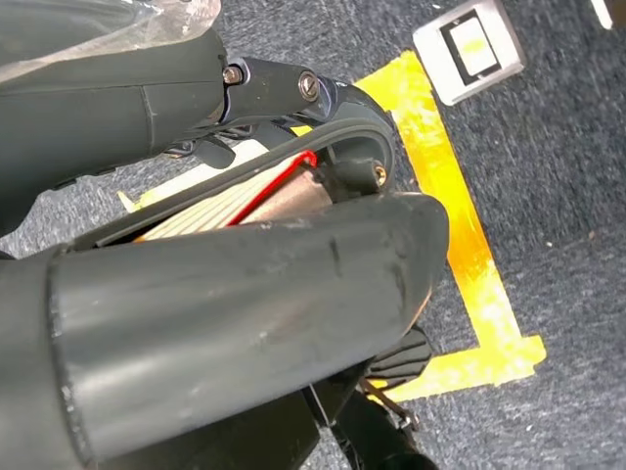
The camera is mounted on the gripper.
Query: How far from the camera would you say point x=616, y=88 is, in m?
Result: Around 0.628 m.
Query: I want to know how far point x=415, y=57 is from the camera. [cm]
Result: Around 65.9 cm.
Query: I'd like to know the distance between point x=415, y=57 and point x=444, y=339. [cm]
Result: Around 45.7 cm.
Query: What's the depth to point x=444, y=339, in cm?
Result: Around 72.7 cm.
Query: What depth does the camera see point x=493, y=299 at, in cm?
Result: Around 70.2 cm.
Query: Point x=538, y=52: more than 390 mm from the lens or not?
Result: Yes.
